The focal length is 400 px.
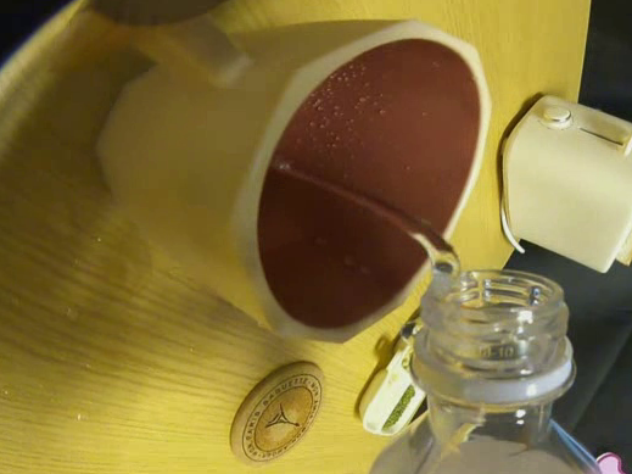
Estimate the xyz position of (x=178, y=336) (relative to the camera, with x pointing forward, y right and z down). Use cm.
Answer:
(18.5, -7.1, 4.9)

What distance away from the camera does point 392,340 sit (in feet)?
1.201

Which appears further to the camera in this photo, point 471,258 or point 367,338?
point 471,258

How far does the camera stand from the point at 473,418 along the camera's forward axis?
68 mm

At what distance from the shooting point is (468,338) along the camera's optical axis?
6.8 centimetres

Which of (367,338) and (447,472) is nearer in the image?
(447,472)

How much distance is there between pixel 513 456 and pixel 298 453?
284 millimetres

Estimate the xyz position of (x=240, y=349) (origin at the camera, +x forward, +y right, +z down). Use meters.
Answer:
(0.221, -0.047, 0.068)

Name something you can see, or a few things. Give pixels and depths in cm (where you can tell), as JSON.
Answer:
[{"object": "cup", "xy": [273, 169]}, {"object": "toaster", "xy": [580, 182], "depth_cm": 32.9}, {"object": "bottle", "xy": [486, 462], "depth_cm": 6.7}, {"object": "table", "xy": [54, 364]}]

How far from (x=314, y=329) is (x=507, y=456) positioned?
55 mm

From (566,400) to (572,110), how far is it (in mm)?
538

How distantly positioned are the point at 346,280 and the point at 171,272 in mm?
97

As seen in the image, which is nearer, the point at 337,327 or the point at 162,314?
the point at 337,327

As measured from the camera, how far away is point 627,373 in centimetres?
48.4

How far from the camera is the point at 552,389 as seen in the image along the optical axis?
0.061m

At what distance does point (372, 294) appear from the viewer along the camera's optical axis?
10.8 centimetres

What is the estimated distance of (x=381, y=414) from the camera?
0.362 m

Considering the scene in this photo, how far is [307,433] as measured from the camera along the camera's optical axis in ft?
0.970
